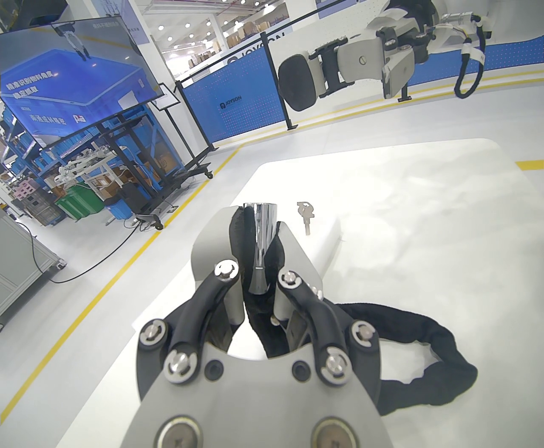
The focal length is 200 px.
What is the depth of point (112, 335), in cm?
119.7
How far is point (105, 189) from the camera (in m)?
2.585
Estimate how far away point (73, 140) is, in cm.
280.4
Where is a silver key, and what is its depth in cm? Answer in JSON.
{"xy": [304, 207], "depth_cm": 31.2}
